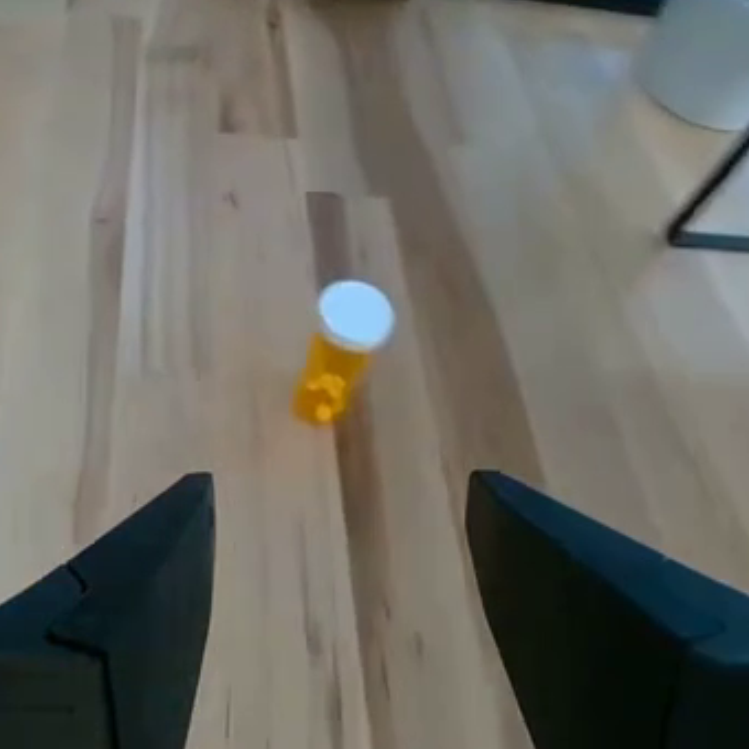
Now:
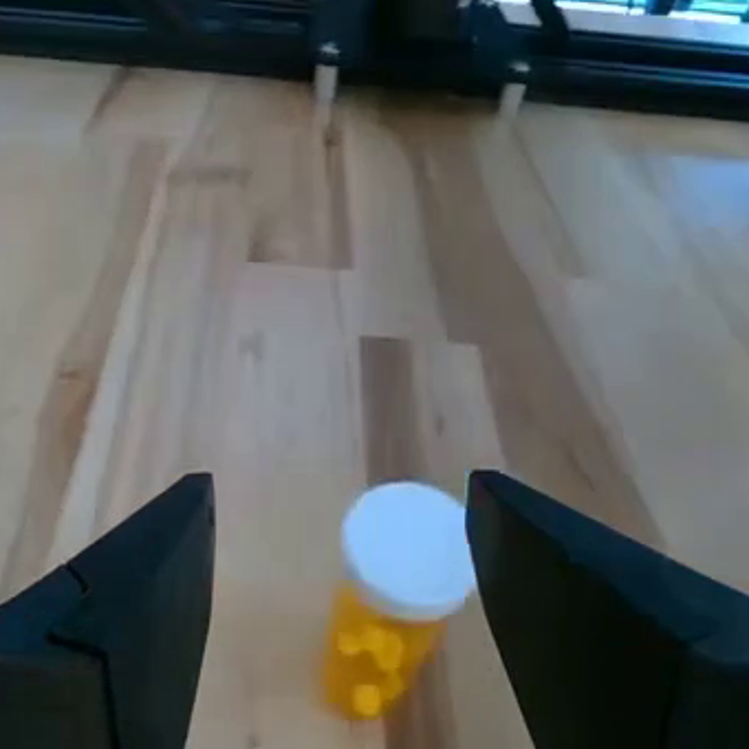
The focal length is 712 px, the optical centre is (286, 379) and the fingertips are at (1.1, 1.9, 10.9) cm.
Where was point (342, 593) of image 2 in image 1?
[313, 343]
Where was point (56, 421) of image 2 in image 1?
[100, 254]
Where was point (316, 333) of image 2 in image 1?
[275, 191]
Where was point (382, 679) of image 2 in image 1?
[332, 402]
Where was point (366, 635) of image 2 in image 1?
[322, 378]
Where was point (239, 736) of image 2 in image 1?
[248, 434]
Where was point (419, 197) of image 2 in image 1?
[345, 74]
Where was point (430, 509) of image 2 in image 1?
[365, 298]
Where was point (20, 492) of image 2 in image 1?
[88, 305]
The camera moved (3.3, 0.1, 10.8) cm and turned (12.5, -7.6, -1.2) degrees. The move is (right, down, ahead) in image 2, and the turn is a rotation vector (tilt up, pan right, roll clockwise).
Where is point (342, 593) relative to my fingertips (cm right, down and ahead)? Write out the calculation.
In image 1: (313, 343)
Lens distortion: small
Without the rotation = (313, 343) rotated by (-12.5, 7.6, 1.2) degrees = (409, 502)
Shift in y = 502 − 593 = -91 px
Pixels from centre = 502 − 379 = 123 px
Depth = (focal length × move down − pixels from centre × move ahead) / shift = (712 × 0.1 − 123 × 10.8) / (-91) = (71.2 − 1328.4) / (-91) = -1257.2 / (-91) = 13.8 cm
Right of the camera = (x − centre x) × depth / focal length = (342 − 286) × 13.8 / 712 = 1.1 cm
Down from the camera = (y − centre y) × depth / focal length = (593 − 379) × 13.8 / 712 = 4.1 cm
From the fingertips = (right, down, depth) − fingertips = (1.1, 4.1, 13.8) − (1.1, 1.9, 10.9) = (0.0, 2.2, 2.9) cm
Between the fingers? no
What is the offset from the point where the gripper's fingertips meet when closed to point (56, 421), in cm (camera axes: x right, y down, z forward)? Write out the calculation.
In image 1: (100, 254)
Lens distortion: small
Without the rotation = (100, 254) rotated by (-12.5, 7.6, 1.2) degrees = (201, 409)
Shift in x = 201 − 56 = 145 px
Pixels from centre = 201 − 286 = -85 px
Depth = (focal length × move right − pixels from centre × move ahead) / shift = (712 × 3.3 − (-85) × 10.8) / 145 = (2349.6 − (-918)) / 145 = 3267.6 / 145 = 22.5 cm
Right of the camera = (x − centre x) × depth / focal length = (56 − 286) × 22.5 / 712 = -7.3 cm
Down from the camera = (y − centre y) × depth / focal length = (421 − 379) × 22.5 / 712 = 1.3 cm
From the fingertips = (right, down, depth) − fingertips = (-7.3, 1.3, 22.5) − (1.1, 1.9, 10.9) = (-8.4, -0.6, 11.6) cm
Between the fingers? no
